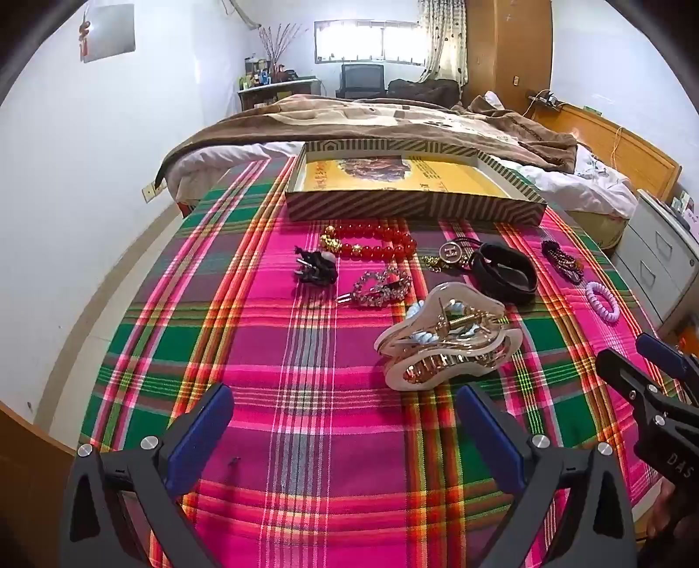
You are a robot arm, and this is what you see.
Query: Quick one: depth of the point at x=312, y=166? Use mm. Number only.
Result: 395
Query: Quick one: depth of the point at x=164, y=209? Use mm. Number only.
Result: 1300
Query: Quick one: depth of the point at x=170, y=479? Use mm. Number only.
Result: 52
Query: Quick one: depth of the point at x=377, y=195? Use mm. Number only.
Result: 254
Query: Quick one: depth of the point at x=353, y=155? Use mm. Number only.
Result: 419
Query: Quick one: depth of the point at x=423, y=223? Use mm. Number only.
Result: 272
